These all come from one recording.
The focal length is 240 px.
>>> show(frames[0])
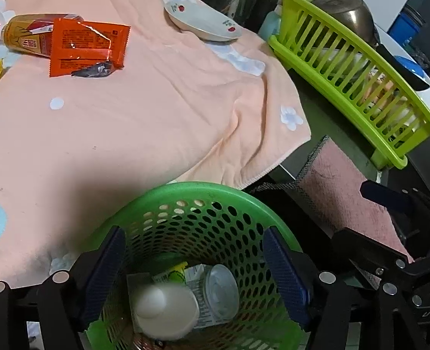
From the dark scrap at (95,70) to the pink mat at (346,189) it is 415 mm.
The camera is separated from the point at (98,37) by 251 mm.
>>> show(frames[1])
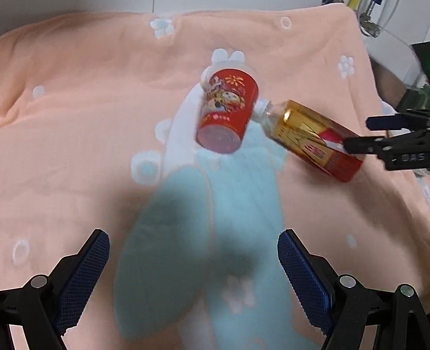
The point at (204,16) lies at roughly 327 mm from the camera.
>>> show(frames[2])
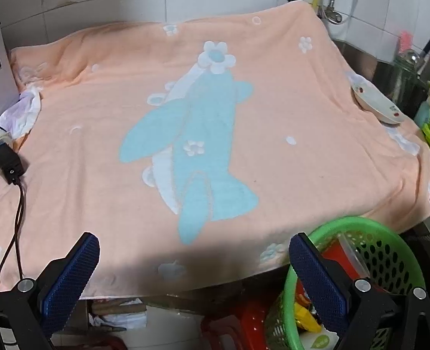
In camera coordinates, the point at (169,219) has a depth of 277 mm.
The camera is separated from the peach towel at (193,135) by 391 mm.
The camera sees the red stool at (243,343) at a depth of 429 mm.
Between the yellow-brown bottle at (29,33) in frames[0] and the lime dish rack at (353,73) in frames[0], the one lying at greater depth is the lime dish rack.
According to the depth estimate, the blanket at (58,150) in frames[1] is 258 mm from the camera.
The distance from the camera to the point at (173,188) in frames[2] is 309 mm.
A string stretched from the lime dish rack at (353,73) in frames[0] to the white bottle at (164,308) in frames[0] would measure 529 mm.
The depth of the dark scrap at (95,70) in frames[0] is 272 mm.
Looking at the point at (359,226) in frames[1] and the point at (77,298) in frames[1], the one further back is the point at (359,226) in frames[1].
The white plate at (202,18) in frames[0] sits 487 mm from the camera.
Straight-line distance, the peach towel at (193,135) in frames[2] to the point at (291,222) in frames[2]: 210 mm.
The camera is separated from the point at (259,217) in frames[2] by 289 mm.
